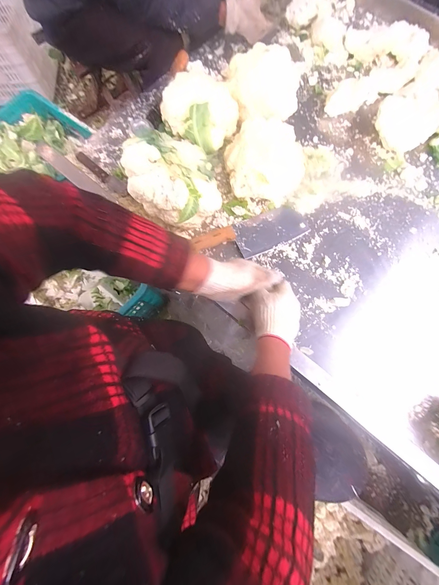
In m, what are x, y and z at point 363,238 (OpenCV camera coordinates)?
(0.341, -0.128, 0.598)

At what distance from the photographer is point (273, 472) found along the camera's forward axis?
0.232 meters

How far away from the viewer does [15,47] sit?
0.920 meters

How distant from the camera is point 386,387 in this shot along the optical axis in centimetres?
49.6

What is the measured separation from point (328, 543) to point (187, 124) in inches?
44.01

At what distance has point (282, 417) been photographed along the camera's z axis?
27.3 cm

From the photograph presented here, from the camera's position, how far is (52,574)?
0.117 meters

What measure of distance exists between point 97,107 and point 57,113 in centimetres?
38.7

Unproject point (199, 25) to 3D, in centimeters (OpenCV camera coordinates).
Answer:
(-5.0, -65.4, 61.6)

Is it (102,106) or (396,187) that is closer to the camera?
(396,187)

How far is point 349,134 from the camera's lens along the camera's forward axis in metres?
0.678

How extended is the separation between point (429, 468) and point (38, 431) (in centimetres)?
58.1

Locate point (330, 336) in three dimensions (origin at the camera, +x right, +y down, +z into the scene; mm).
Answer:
(233, 93, 529)

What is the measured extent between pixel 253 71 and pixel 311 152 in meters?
0.225

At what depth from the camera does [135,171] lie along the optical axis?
1.548 ft

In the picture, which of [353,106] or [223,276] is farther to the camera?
[353,106]

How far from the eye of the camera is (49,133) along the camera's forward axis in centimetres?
77.3

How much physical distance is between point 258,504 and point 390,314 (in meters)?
0.502

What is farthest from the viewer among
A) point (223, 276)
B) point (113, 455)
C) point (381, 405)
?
point (381, 405)

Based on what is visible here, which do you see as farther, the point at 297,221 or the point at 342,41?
the point at 342,41

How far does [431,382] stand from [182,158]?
0.678m

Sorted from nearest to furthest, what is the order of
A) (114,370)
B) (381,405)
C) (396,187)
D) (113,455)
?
(113,455) < (114,370) < (381,405) < (396,187)

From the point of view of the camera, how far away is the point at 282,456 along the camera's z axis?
242mm
